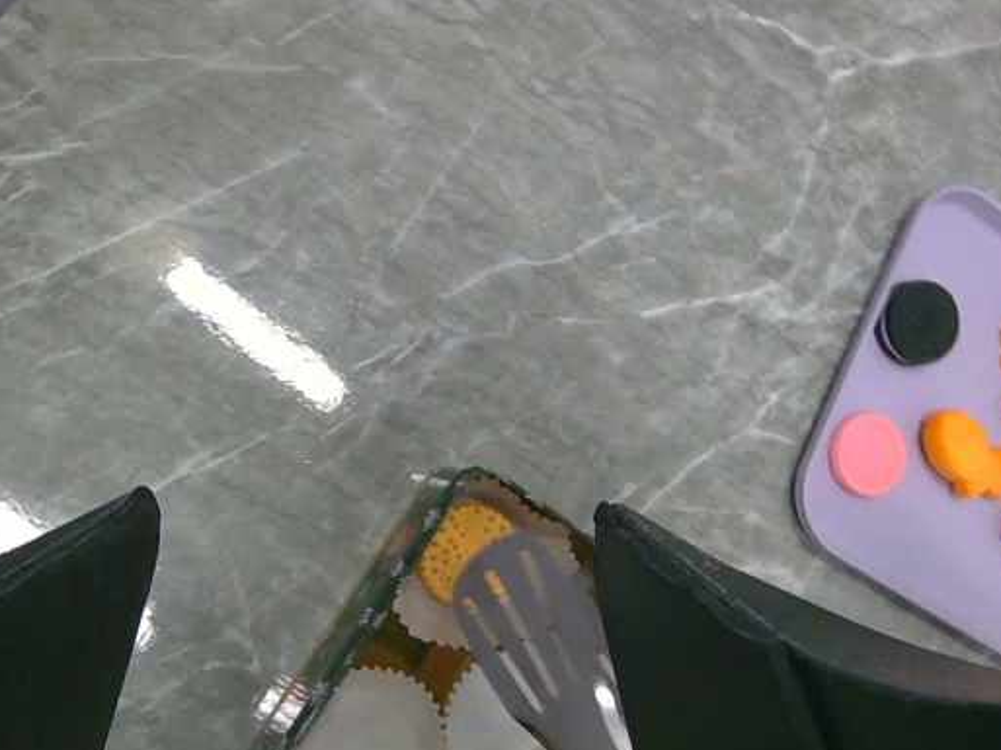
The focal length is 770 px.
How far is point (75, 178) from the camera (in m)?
0.330
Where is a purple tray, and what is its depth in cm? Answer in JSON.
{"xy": [927, 545], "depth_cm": 41.4}
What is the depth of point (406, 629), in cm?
32.6
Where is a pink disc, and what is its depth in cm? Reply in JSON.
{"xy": [867, 444], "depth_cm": 40.1}
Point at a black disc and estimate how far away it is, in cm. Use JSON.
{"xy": [920, 323], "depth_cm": 40.4}
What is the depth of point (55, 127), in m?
0.329
